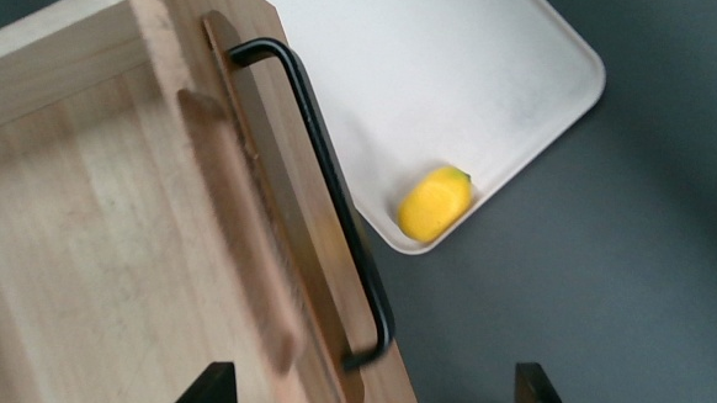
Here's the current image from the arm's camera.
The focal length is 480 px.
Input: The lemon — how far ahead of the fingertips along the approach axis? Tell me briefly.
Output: Close to 29.1 centimeters.
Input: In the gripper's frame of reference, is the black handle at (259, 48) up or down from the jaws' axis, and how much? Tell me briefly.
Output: It's 11.6 centimeters up in the gripper's frame.
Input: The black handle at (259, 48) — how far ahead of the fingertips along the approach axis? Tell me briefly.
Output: Close to 7.0 centimeters.
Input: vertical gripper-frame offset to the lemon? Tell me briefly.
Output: 2.5 centimeters up.
